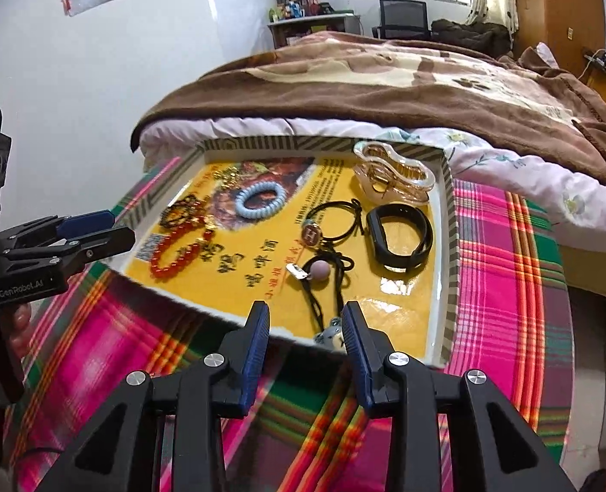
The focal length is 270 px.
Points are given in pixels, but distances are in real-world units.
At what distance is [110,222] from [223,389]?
207 mm

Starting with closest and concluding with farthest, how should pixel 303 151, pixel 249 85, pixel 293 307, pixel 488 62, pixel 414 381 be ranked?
pixel 414 381, pixel 293 307, pixel 303 151, pixel 249 85, pixel 488 62

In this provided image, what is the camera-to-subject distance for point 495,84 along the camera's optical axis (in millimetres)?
653

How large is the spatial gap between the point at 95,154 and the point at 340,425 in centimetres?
148.0

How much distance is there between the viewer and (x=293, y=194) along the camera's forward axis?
27.6 centimetres

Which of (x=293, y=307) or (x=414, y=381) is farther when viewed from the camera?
(x=293, y=307)

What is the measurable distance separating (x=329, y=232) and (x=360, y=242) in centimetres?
3.0

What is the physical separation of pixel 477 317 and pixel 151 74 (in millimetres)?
1718

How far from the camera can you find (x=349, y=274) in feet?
0.669

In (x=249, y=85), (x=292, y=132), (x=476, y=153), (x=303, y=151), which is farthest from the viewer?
(x=249, y=85)

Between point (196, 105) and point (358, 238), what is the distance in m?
0.647

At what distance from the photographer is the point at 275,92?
644 mm

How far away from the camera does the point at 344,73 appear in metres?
0.712

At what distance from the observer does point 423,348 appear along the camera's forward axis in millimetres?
156

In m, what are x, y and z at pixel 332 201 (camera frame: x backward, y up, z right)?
(-0.260, 0.045, 0.029)

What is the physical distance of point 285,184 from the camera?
0.290m

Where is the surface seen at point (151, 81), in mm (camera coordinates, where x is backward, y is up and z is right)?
(-1119, 942, -871)

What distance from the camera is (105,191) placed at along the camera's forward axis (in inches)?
43.19

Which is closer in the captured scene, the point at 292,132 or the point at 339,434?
the point at 339,434

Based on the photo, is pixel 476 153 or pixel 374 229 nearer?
pixel 374 229

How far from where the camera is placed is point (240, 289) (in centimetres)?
21.1

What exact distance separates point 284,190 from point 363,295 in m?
0.149

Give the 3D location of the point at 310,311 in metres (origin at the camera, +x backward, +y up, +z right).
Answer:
(-0.190, -0.048, 0.006)
